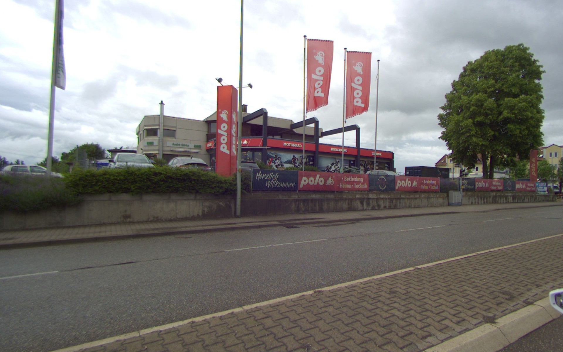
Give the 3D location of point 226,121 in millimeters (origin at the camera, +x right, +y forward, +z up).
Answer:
(-2599, 13209, 2514)

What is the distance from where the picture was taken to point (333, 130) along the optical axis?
142ft

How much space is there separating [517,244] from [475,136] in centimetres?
3269

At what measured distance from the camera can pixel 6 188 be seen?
8589 mm

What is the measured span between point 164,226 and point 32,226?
12.5 ft

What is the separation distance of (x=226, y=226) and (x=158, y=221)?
2622mm

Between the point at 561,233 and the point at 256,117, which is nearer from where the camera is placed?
the point at 561,233

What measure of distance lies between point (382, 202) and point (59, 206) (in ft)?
51.0

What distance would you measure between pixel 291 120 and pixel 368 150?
1161 centimetres

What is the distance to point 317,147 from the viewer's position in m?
35.7

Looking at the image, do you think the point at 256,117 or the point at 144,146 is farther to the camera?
the point at 256,117

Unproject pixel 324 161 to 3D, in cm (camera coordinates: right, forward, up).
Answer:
(520, 3694, 208)

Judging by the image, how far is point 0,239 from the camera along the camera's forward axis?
7278 mm

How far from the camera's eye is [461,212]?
16.2 meters

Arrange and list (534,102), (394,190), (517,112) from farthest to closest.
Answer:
(534,102), (517,112), (394,190)

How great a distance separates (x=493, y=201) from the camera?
23.8 meters

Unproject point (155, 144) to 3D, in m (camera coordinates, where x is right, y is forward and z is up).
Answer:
(-14.72, 33.12, 3.72)

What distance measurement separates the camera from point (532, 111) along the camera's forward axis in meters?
32.4

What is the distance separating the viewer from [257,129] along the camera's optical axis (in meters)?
42.1

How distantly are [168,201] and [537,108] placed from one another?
42095 millimetres

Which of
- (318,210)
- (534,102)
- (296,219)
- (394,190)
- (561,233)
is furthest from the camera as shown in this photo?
(534,102)

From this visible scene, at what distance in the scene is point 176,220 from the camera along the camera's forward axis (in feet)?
35.3

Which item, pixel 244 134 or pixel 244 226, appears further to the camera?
pixel 244 134
